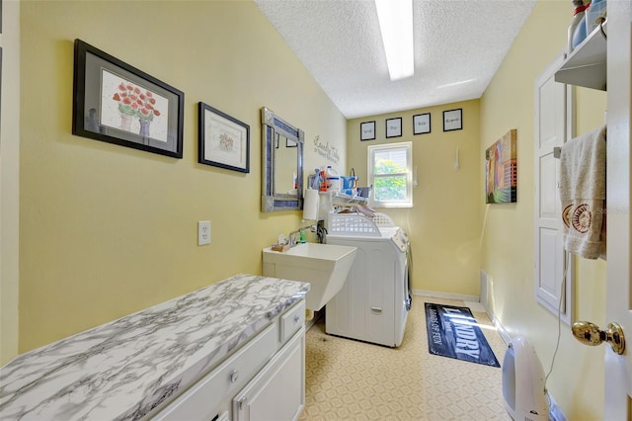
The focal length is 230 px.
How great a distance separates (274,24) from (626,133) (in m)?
2.14

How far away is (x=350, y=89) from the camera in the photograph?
2805 mm

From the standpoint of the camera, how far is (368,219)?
222cm

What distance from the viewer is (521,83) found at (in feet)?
6.18

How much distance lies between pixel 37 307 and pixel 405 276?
8.34ft

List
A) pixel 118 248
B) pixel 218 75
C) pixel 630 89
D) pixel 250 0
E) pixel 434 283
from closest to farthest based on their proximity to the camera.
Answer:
pixel 630 89 < pixel 118 248 < pixel 218 75 < pixel 250 0 < pixel 434 283

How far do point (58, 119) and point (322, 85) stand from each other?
248cm

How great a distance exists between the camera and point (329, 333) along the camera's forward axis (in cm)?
235

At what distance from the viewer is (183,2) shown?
112 centimetres

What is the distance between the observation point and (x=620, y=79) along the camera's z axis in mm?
504

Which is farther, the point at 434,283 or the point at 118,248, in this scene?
the point at 434,283

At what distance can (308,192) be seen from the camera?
85.7 inches

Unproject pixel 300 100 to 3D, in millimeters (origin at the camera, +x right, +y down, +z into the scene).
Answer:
(-151, -1086, 2283)

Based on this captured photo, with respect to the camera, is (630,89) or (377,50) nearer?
(630,89)

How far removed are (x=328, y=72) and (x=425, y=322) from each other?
2.93 m

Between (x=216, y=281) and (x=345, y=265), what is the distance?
0.87 m

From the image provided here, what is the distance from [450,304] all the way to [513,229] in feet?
4.83

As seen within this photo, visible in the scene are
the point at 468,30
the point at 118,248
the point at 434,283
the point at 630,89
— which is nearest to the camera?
the point at 630,89

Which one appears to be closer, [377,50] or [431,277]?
[377,50]

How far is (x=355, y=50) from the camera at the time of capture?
2.12 m

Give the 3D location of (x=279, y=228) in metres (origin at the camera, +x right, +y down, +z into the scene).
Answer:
(-0.30, 0.15, 1.92)

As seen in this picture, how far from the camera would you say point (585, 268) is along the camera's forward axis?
1.15 m

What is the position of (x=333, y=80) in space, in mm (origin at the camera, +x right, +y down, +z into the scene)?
(195, -1465, 2613)
